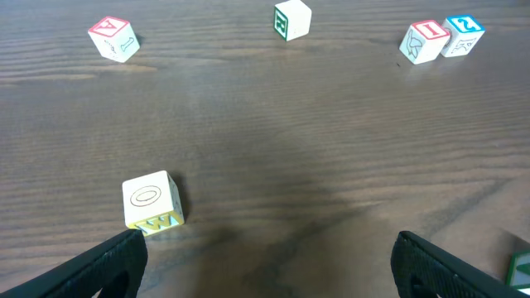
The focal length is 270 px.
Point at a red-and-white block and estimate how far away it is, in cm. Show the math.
Pixel: (111, 33)
Edge pixels: (97, 49), (132, 29)
Size in the image = √((132 - 97)² + (49 - 29)²) = 40 px
Physical size ≈ 4.1 cm
Distance = focal length × physical size / size in the image = 270 × 4.1 / 40 = 27.7 cm
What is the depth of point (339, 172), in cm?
21.8
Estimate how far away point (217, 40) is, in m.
0.305
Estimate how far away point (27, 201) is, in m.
0.200
